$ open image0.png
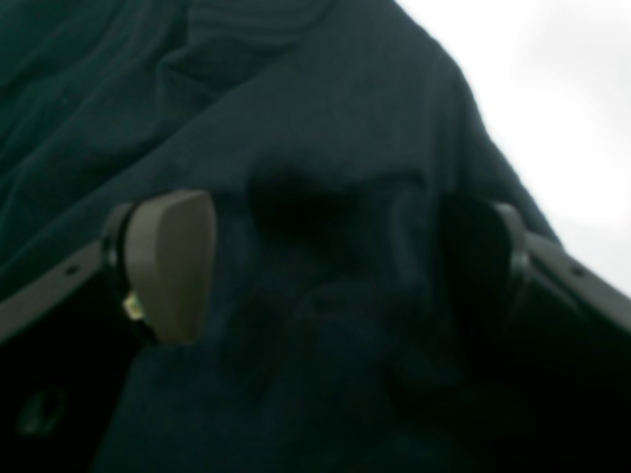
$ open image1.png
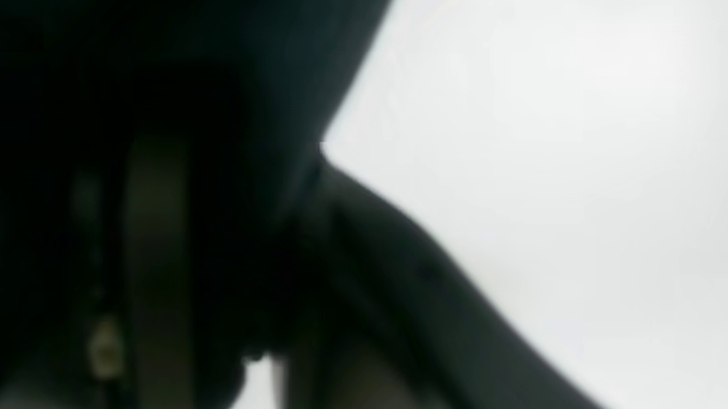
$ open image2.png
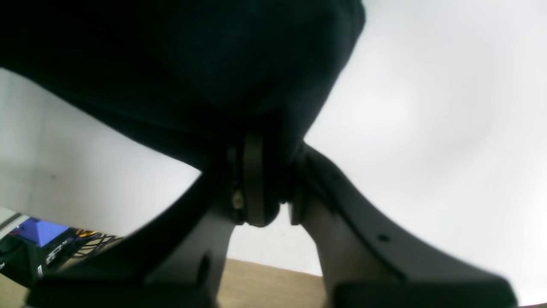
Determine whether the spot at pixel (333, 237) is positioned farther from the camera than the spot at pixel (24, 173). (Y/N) N
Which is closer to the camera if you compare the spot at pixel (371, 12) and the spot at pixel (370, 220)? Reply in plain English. The spot at pixel (370, 220), it seems.
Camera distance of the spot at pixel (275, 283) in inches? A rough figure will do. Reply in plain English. The camera is 43 inches from the spot at pixel (275, 283).
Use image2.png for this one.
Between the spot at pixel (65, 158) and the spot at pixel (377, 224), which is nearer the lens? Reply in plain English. The spot at pixel (377, 224), I think.
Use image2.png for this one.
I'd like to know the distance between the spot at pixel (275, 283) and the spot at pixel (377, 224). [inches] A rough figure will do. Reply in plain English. About 46 inches apart.
